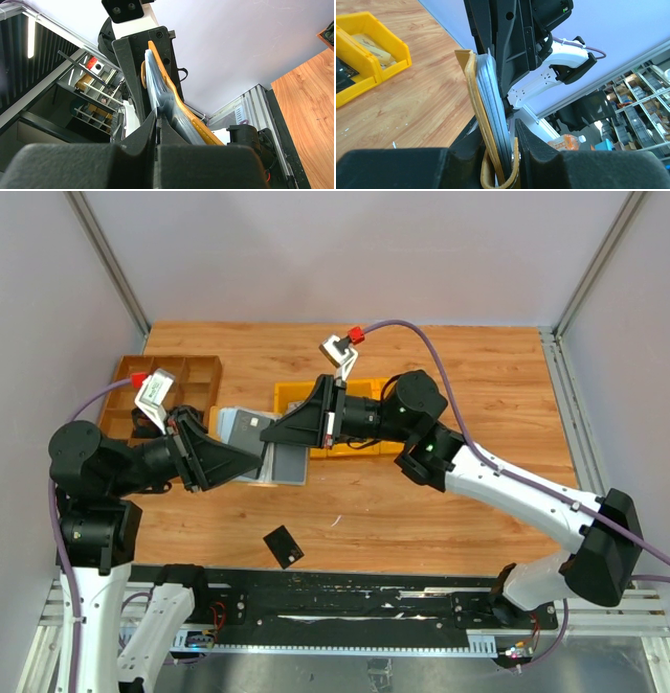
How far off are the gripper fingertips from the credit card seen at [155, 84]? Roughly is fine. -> Roughly 3 centimetres.
